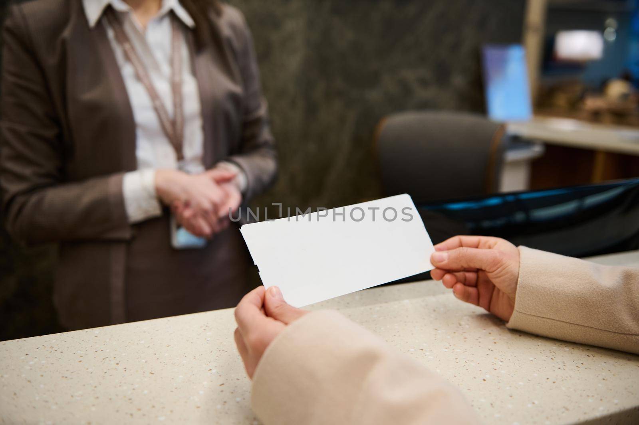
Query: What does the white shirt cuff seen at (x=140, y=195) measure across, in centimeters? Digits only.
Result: 5.7
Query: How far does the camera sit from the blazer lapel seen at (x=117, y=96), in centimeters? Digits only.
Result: 102.2
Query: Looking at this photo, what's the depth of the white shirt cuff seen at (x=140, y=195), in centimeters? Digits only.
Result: 103.6
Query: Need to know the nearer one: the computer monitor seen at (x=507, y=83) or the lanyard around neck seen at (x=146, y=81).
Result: lanyard around neck
